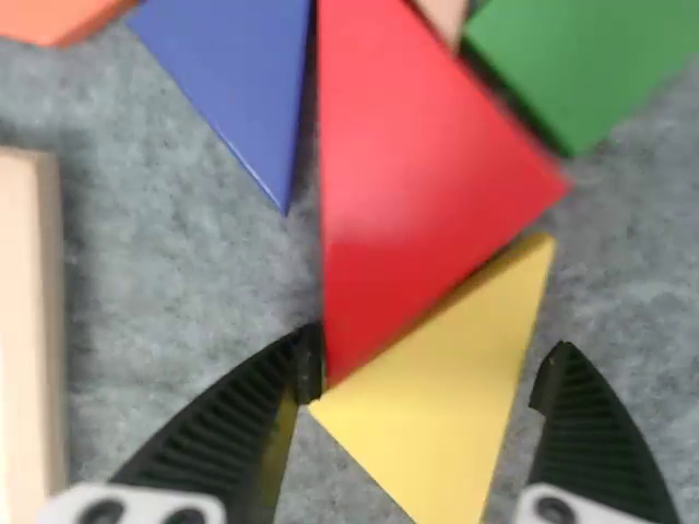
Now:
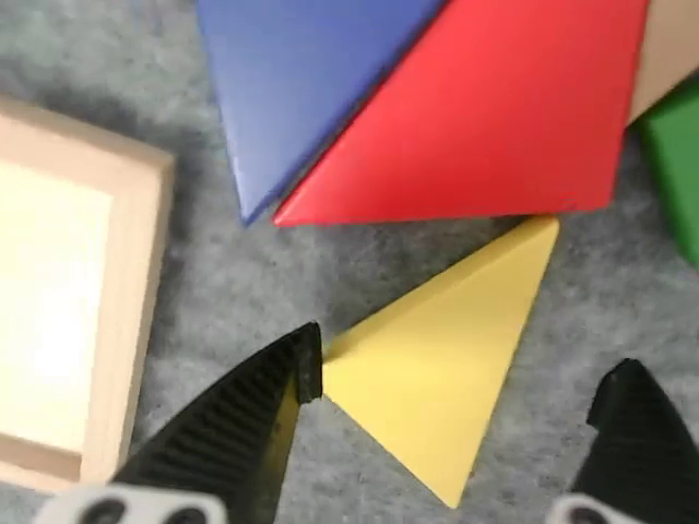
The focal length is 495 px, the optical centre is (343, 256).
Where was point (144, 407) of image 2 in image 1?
[74, 460]
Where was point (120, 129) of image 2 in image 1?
[3, 143]
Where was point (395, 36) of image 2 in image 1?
out of view
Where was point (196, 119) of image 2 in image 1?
[71, 118]
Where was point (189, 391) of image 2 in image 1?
[121, 431]
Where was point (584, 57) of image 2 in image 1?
out of view
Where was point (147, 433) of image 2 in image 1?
hidden
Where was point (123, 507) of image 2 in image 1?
on the gripper
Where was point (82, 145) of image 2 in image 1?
out of view
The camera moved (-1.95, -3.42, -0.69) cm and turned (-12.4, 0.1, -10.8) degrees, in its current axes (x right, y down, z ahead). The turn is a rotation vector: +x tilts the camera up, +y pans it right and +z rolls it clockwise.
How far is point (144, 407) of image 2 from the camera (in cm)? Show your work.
In image 1: (74, 460)
Lens distortion: small
With the camera's turn undone = (74, 460) rotated by (12.4, -0.1, 10.8) degrees = (65, 294)
Parallax in y = 294 − 407 = -113 px
Pixels from centre = 294 − 256 = 38 px
Depth = (focal length × move down − pixels from centre × move ahead) / parallax = (495 × (-3.42) − 38 × (-0.69)) / (-113) = (-1692.9 − (-26.22)) / (-113) = -1666.68 / (-113) = 14.7 cm
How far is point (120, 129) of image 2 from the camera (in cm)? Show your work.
In image 1: (3, 143)
Lens distortion: small
With the camera's turn undone = (3, 143) rotated by (12.4, -0.1, 10.8) degrees = (10, -48)
Parallax in y = -48 − 129 = -177 px
Pixels from centre = -48 − 256 = -304 px
Depth = (focal length × move down − pixels from centre × move ahead) / parallax = (495 × (-3.42) − (-304) × (-0.69)) / (-177) = (-1692.9 − 209.76) / (-177) = -1902.66 / (-177) = 10.7 cm
